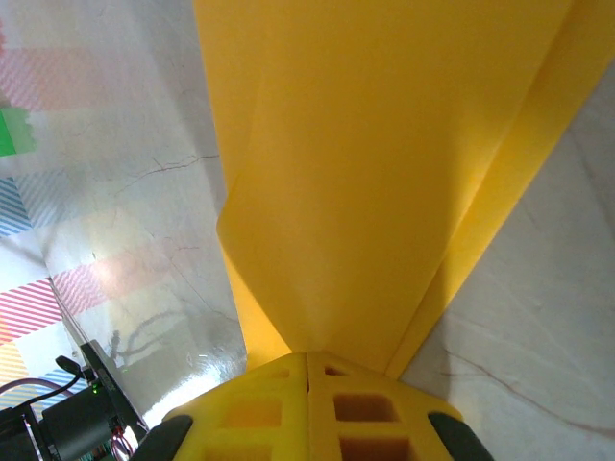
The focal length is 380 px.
Input: the paper plane at (384, 173) vs the surface at (18, 90), which is further away
A. the paper plane at (384, 173)
B. the surface at (18, 90)
Output: B
Input: Find the distance between the surface at (55, 310) and the camera.
A. 17 cm
B. 66 cm
C. 34 cm
Output: B
Input: what is distance between the surface at (333, 221) and the surface at (55, 310)
A. 74 cm
B. 179 cm
C. 115 cm
D. 48 cm
Output: A
Input: Measure how far the paper plane at (384, 173) and the surface at (48, 45) are from each other.
A. 88 cm
B. 42 cm
C. 20 cm
Output: C
Input: The surface at (167, 277) from the surface at (18, 90), distance?
A. 23 cm
B. 12 cm
Output: A
